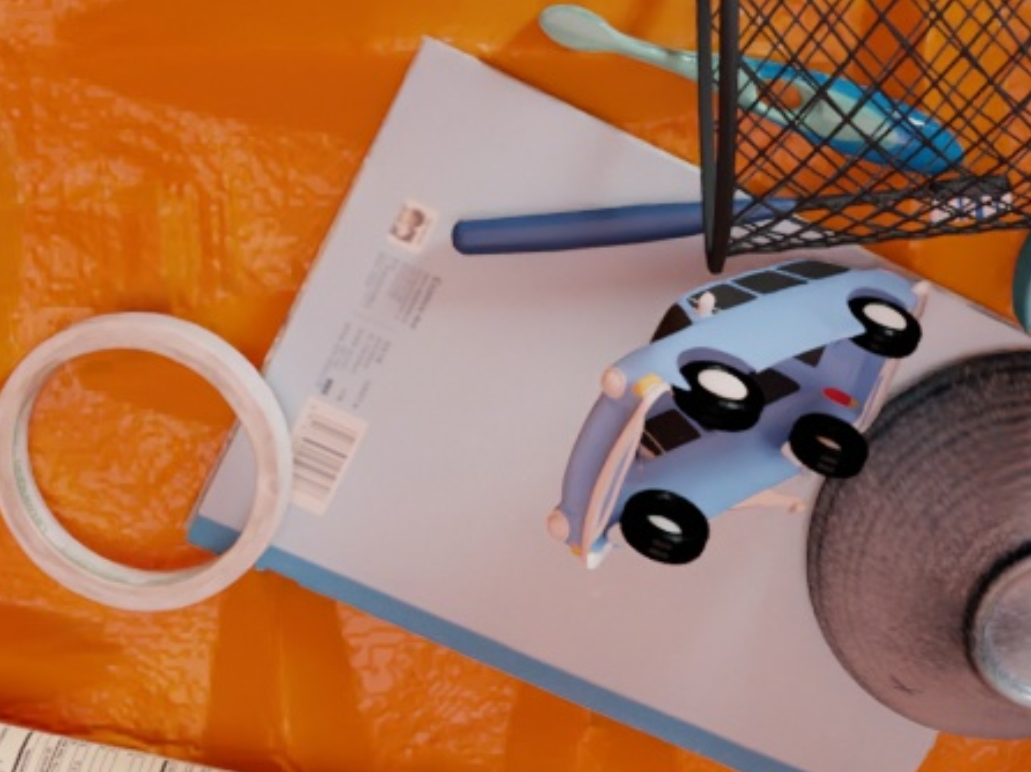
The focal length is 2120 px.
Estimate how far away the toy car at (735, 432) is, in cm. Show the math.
Opposite edges: (549, 526), (921, 323)
Actual size across the view ≈ 11.8 cm
Size in pixels = sqrt((921 - 549)^2 + (526 - 323)^2) = 424 px
Distance = focal length * actual size / size in pixels = 2120 * 11.8 / 424 = 59.0 cm
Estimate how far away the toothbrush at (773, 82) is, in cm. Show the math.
Opposite edges: (554, 5), (960, 160)
Actual size across the view ≈ 13.0 cm
Size in pixels = sqrt((960 - 554)^2 + (160 - 5)^2) = 435 px
Distance = focal length * actual size / size in pixels = 2120 * 13.0 / 435 = 63.4 cm
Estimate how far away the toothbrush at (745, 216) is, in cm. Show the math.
Opposite edges: (450, 237), (1012, 198)
Actual size across the view ≈ 16.8 cm
Size in pixels = sqrt((1012 - 450)^2 + (237 - 198)^2) = 563 px
Distance = focal length * actual size / size in pixels = 2120 * 16.8 / 563 = 63.3 cm
